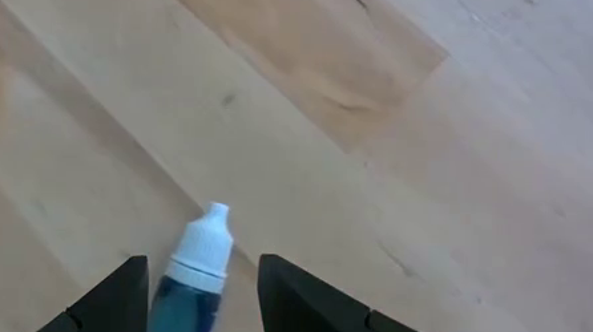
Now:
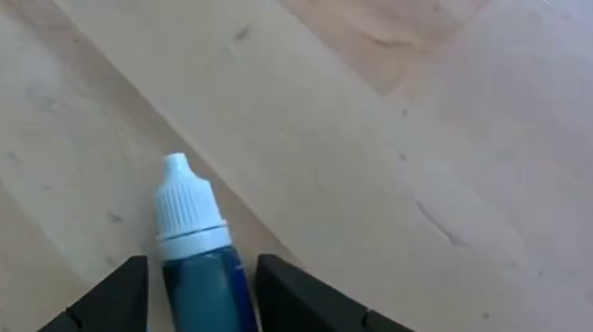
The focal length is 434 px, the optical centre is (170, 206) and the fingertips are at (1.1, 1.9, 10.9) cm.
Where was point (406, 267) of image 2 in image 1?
[369, 294]
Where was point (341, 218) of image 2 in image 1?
[314, 254]
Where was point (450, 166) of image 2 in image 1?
[404, 212]
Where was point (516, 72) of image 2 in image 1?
[454, 132]
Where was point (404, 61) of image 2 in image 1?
[365, 124]
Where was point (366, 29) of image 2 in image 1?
[332, 96]
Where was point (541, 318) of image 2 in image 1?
out of view
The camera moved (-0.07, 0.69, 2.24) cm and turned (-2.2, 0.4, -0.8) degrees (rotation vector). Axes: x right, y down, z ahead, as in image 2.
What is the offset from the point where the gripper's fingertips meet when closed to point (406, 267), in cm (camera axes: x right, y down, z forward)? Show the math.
Same point in image 1: (369, 294)
Lens distortion: small
Without the rotation = (369, 294) rotated by (2.2, -0.4, 0.8) degrees = (363, 279)
Parallax in x = 363 - 406 = -43 px
Pixels from centre = 363 - 170 = 193 px
Depth = (focal length * move right - pixels from centre * move ahead) / parallax = (434 * (-0.07) - 193 * 2.24) / (-43) = (-30.38 - 432.32) / (-43) = -462.7 / (-43) = 10.8 cm
Right of the camera = (x - centre x) * depth / focal length = (406 - 170) * 10.8 / 434 = 5.9 cm
Down from the camera = (y - centre y) * depth / focal length = (267 - 206) * 10.8 / 434 = 1.5 cm
Offset = (right, down, depth) - fingertips = (5.9, 1.5, 10.8) - (1.1, 1.9, 10.9) = (4.8, -0.4, -0.1) cm
If I closed now, would that point be between the fingertips? maybe
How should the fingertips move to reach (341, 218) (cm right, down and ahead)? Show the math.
Same point in image 1: (314, 254)
Lens distortion: small
Without the rotation = (314, 254) rotated by (2.2, -0.4, 0.8) degrees = (310, 239)
Parallax in x = 310 - 341 = -31 px
Pixels from centre = 310 - 170 = 140 px
Depth = (focal length * move right - pixels from centre * move ahead) / parallax = (434 * (-0.07) - 140 * 2.24) / (-31) = (-30.38 - 313.6) / (-31) = -343.98 / (-31) = 11.1 cm
Right of the camera = (x - centre x) * depth / focal length = (341 - 170) * 11.1 / 434 = 4.4 cm
Down from the camera = (y - centre y) * depth / focal length = (218 - 206) * 11.1 / 434 = 0.3 cm
Offset = (right, down, depth) - fingertips = (4.4, 0.3, 11.1) - (1.1, 1.9, 10.9) = (3.3, -1.6, 0.2) cm
If I closed now, would that point be between the fingertips? maybe
